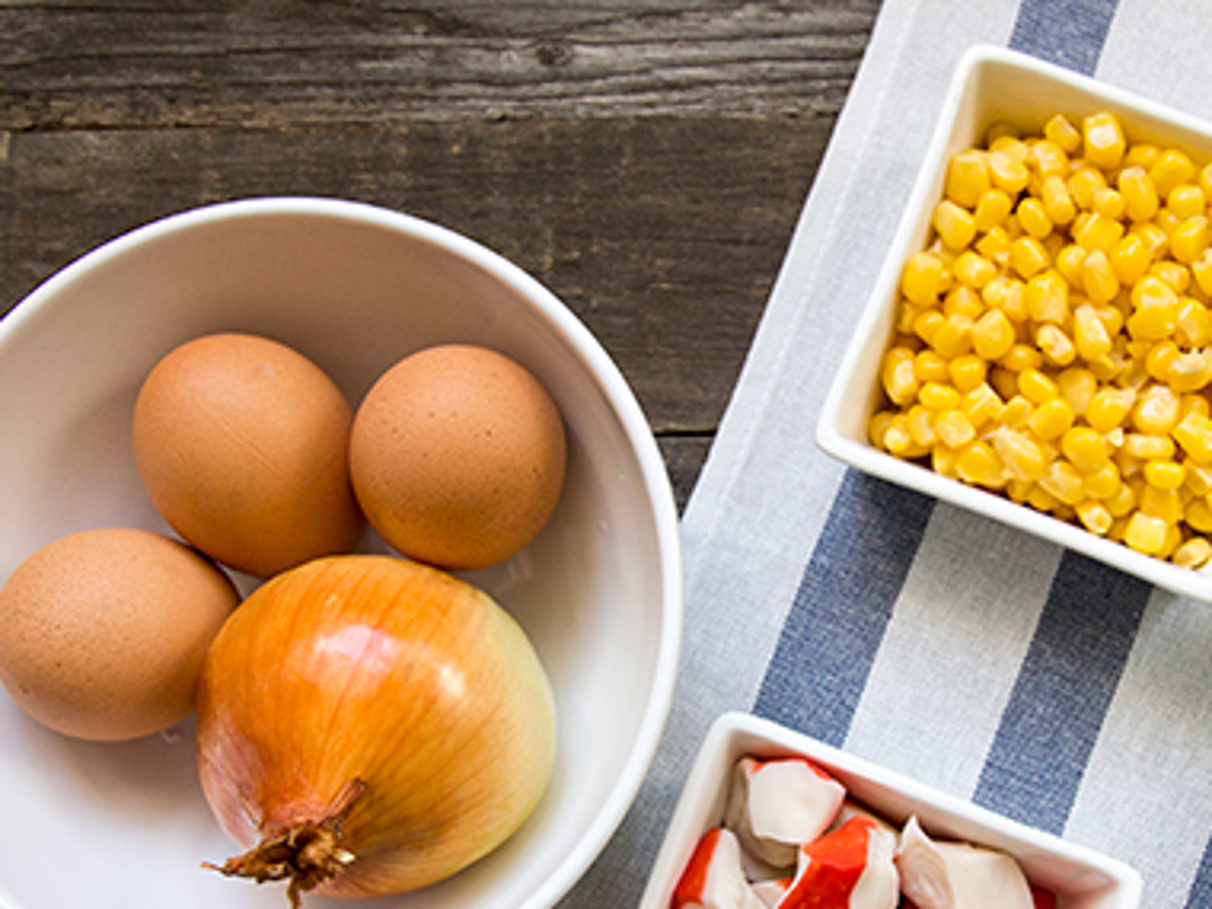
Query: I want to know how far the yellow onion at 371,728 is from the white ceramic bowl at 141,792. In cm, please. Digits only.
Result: 9.1
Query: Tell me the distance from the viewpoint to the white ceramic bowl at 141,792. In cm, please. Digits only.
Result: 46.3
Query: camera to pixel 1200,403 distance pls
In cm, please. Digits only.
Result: 50.3
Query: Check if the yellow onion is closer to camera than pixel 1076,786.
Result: yes
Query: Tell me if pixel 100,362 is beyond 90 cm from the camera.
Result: no
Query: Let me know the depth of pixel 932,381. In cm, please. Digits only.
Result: 51.1
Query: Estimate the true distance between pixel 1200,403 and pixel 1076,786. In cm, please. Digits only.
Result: 11.3
